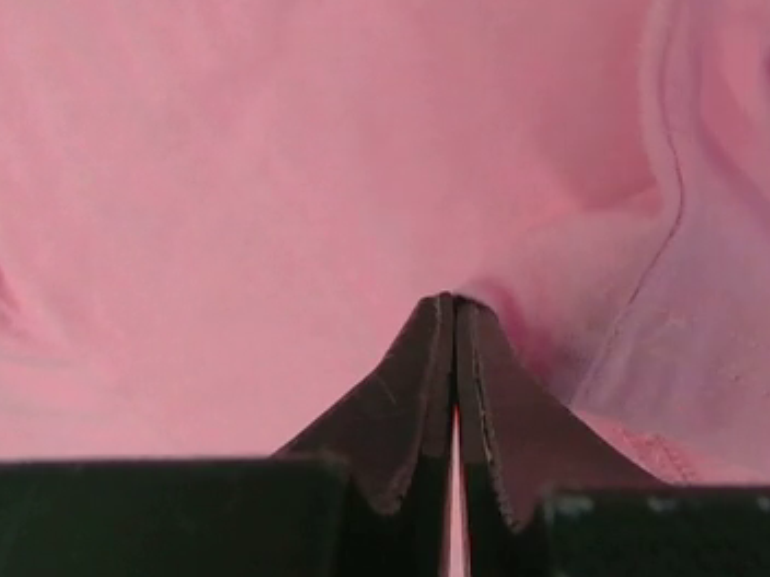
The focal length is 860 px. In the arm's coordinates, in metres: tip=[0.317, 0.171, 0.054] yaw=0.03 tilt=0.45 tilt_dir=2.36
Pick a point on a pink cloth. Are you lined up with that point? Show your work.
Pink cloth: pixel (235, 9)
Going straight down, the gripper lands at: (523, 191)
Gap right in the image ~ -0.066 m
Gap up in the image ~ 0.033 m
Image right, in the arm's axes = (cos(yaw), sin(yaw)) = (cos(0.03), sin(0.03)) = (1.000, 0.030)
Image up, in the arm's axes = (-sin(yaw), cos(yaw)) = (-0.030, 1.000)
Move = gap right * image right + gap up * image up = -0.066 * (1.000, 0.030) + 0.033 * (-0.030, 1.000) = (-0.067, 0.031) m
Goal = tip + move = (0.317, 0.171) + (-0.067, 0.031) = (0.250, 0.202) m
Length of the move = sqrt((-0.067)**2 + 0.031**2) = 0.074 m
Lined up (within 0.02 m)? 0.074 >= 0.02, so no
